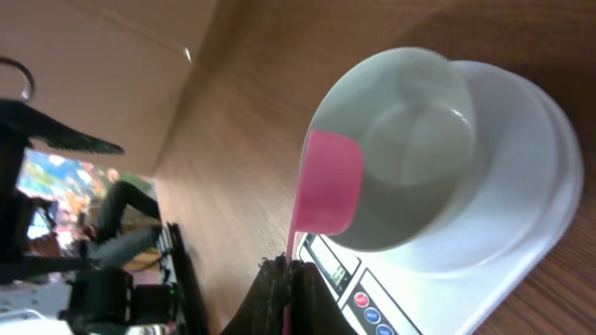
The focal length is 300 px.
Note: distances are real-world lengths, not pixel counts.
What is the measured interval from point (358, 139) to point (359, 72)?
0.053 metres

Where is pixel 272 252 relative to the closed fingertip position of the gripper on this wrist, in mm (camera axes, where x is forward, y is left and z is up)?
(274, 28, -70)

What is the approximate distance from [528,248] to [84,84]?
3.148ft

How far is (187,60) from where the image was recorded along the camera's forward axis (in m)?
0.864

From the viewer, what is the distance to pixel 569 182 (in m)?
0.151

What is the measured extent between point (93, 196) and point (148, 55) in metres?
2.134

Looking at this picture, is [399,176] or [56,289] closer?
[399,176]

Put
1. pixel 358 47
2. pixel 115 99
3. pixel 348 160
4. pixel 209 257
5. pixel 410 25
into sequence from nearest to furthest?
1. pixel 348 160
2. pixel 410 25
3. pixel 358 47
4. pixel 209 257
5. pixel 115 99

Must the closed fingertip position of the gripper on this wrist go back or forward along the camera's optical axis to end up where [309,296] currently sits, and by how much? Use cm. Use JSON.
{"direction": "back", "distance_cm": 2.6}

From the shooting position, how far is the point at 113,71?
31.52 inches

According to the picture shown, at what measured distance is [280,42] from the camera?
1.584 ft

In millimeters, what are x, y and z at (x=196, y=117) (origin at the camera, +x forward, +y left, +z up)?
(734, 241, 120)

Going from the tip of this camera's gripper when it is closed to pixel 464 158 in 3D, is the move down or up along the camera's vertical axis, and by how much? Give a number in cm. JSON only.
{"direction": "up", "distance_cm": 4.0}

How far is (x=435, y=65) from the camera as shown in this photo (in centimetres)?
16.1

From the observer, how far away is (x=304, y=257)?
11.71 inches

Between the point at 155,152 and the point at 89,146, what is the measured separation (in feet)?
2.450

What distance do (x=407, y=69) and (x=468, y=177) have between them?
8.2cm

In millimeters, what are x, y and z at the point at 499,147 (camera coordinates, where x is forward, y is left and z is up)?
(163, -111, 11)

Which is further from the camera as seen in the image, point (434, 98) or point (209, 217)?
point (209, 217)

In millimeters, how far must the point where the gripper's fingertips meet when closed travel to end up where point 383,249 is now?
72

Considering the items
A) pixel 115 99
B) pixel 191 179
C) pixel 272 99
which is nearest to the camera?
pixel 272 99

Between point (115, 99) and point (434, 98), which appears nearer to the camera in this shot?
point (434, 98)

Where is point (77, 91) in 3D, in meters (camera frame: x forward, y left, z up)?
(0.787, 0.572, 0.198)

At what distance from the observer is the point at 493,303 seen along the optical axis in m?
0.166

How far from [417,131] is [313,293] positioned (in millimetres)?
163

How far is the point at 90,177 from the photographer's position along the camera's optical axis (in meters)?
2.390

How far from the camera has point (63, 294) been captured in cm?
40.6
